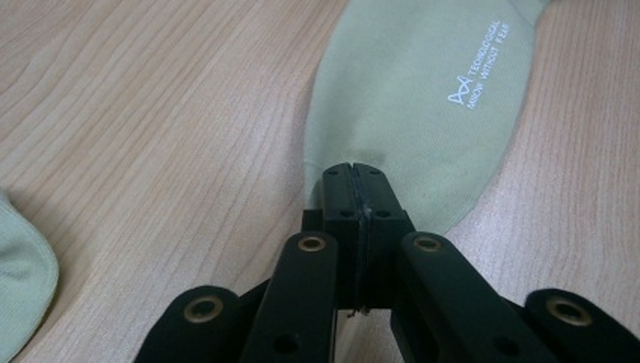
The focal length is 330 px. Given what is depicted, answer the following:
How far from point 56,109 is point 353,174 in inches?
5.11

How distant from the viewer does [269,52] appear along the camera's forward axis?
0.145 metres

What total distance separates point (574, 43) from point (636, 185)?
2.72 inches

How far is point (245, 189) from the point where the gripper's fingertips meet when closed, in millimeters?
37

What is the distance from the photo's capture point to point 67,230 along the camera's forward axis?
11.2 centimetres

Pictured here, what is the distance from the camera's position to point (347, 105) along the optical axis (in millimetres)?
109

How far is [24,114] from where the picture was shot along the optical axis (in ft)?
0.442

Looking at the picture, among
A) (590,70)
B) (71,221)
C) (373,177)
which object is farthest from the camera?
(590,70)

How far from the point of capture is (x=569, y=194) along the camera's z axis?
0.368ft

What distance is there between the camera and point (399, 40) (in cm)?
11.8

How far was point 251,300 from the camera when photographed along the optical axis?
0.209ft

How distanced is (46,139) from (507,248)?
175 mm

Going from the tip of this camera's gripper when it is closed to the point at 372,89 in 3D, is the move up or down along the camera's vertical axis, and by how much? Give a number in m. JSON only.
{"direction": "up", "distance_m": 0.037}

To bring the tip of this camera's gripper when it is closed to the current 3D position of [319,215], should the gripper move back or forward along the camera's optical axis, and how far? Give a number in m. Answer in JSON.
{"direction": "back", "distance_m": 0.027}

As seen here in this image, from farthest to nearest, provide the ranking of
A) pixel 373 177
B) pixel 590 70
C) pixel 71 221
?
pixel 590 70
pixel 71 221
pixel 373 177

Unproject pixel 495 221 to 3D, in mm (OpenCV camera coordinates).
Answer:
(59, 14, 109)

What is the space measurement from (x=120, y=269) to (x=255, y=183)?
0.052 metres

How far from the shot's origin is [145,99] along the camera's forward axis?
0.136 m

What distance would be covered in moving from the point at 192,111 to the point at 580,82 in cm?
16.0

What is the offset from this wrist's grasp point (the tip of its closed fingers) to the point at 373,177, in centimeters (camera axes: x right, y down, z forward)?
(0.4, -0.8, -2.2)

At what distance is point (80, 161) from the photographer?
124 mm

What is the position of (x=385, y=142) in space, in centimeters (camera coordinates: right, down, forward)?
(2.1, -1.2, 10.2)

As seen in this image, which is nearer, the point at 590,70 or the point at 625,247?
the point at 625,247

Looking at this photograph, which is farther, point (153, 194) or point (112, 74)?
point (112, 74)

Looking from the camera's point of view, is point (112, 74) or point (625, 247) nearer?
point (625, 247)

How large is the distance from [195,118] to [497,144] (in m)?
0.110

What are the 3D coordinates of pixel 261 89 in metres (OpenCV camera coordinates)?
(-0.024, -0.038, 0.136)
